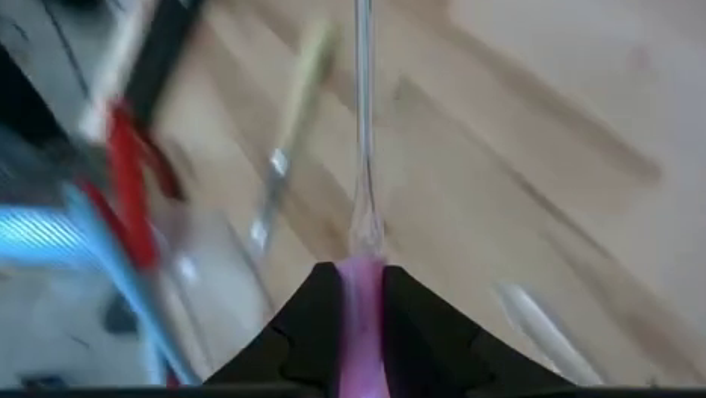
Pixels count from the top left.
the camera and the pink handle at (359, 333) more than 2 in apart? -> yes
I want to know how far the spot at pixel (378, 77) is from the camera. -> 13.5 in
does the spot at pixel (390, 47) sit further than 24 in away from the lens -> no
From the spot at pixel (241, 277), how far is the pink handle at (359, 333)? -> 13.5 in
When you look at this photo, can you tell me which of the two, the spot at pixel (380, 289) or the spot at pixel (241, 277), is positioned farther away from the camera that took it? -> the spot at pixel (241, 277)
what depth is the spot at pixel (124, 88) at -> 23.3 in
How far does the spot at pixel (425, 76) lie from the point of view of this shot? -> 12.5 in
